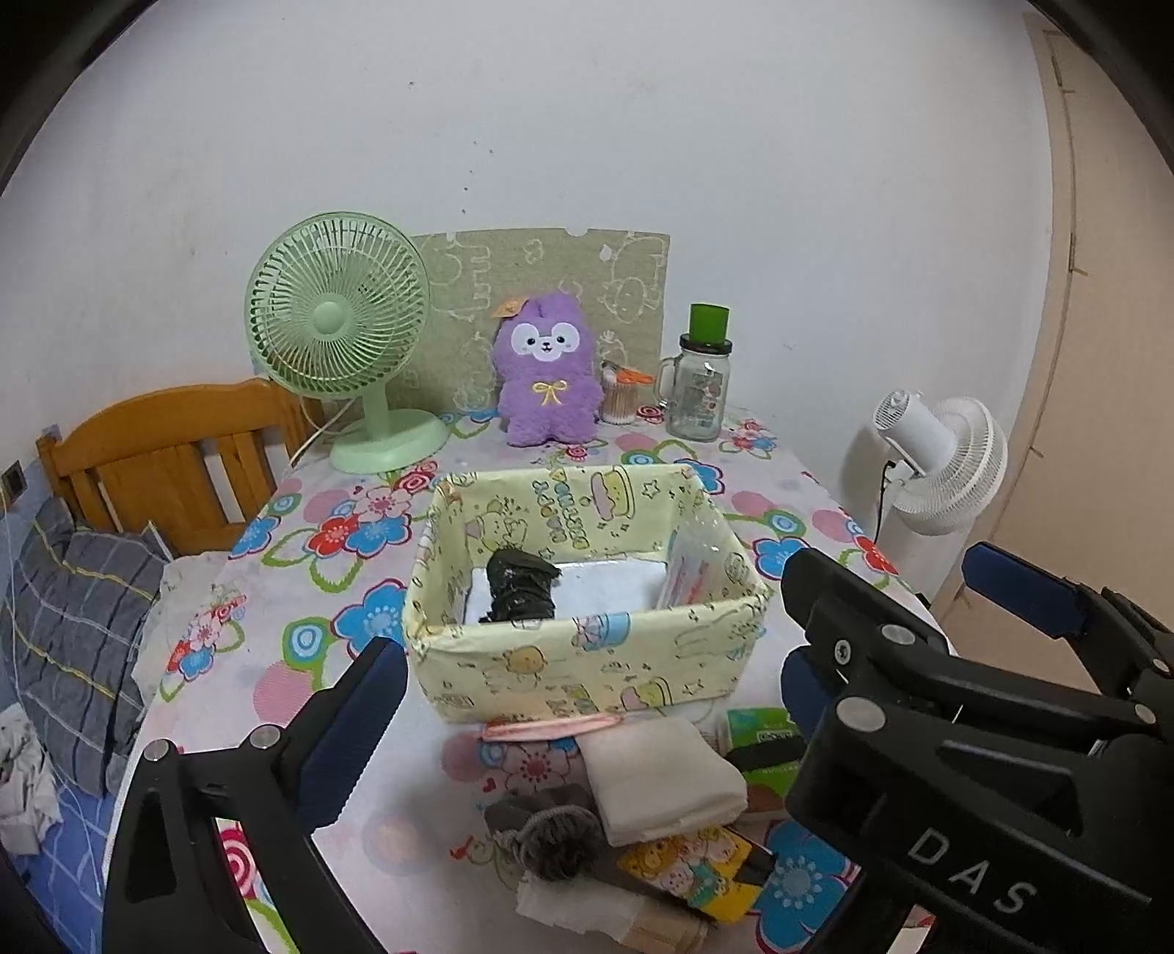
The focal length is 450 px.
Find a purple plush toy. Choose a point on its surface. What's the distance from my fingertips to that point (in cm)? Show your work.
Where the fingertips would meet: pixel (590, 630), depth: about 13.1 cm
Purple plush toy: pixel (544, 349), depth: about 55.8 cm
Ahead = object depth - fingertip depth = 55.8 - 13.1 = 42.7 cm
Right of the fingertips: about -6.2 cm
Down from the fingertips: about -24.7 cm
Straight-line distance = sqrt(ahead^2 + right^2 + down^2) = sqrt(42.7^2 + (-6.2)^2 + (-24.7)^2) = 49.7 cm
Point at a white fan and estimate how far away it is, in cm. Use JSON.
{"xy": [952, 445], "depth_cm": 61.5}
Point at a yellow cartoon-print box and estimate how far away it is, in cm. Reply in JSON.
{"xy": [687, 650], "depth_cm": 23.5}
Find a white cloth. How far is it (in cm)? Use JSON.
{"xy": [658, 783], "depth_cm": 19.3}
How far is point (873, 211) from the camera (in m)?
0.554
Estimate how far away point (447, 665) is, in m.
0.211
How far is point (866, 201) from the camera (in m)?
0.542
